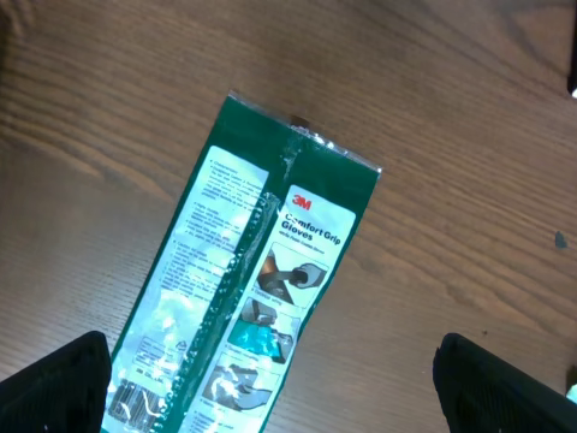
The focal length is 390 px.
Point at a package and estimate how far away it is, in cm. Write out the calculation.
Position in the image: (273, 203)
Edge pixels: (157, 258), (303, 325)
Size in pixels = √((303 − 157)² + (325 − 258)²) = 161 px
Real size ≈ 12.7 cm
Depth = focal length × real size ÷ size in pixels = 390 × 12.7 ÷ 161 = 30.8 cm
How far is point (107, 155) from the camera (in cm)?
30.8
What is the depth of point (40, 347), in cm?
31.2
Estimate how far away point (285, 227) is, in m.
0.306
